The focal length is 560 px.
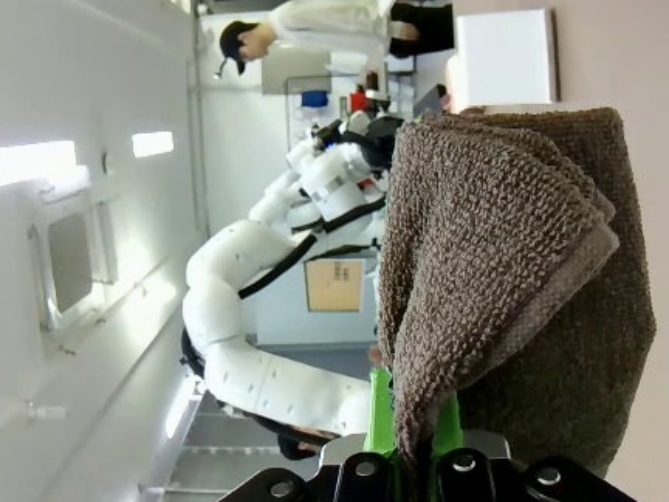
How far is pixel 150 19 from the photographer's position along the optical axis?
4.145m

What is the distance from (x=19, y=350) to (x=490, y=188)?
8.751ft

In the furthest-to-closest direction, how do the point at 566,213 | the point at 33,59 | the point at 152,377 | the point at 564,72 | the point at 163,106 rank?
the point at 163,106
the point at 152,377
the point at 33,59
the point at 564,72
the point at 566,213

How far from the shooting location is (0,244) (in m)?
2.183

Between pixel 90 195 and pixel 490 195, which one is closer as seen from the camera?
pixel 490 195

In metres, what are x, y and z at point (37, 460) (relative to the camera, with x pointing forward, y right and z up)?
(2.325, -1.406, -1.018)

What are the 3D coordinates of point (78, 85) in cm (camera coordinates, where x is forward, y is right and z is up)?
(294.6, -147.7, 95.5)

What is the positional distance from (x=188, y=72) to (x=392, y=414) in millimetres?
5410

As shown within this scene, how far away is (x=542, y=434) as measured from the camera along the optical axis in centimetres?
14.1

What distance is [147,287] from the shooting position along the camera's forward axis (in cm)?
399.7

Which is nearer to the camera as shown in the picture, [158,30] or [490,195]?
[490,195]

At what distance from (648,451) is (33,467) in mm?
2658

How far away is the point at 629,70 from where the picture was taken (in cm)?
41.3

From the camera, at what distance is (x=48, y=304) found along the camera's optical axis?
2.531 meters

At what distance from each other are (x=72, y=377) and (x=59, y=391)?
0.156 m

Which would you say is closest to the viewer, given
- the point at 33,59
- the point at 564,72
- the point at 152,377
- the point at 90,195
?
the point at 564,72

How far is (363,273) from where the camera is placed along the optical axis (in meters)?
3.251

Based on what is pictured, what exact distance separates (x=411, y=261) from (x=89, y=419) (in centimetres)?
324.6

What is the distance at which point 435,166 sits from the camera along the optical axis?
0.127 metres

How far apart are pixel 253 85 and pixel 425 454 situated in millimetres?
5338

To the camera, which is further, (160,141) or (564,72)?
(160,141)

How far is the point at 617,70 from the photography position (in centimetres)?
43.6

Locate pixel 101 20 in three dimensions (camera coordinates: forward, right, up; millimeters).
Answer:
(3226, -1491, 1486)
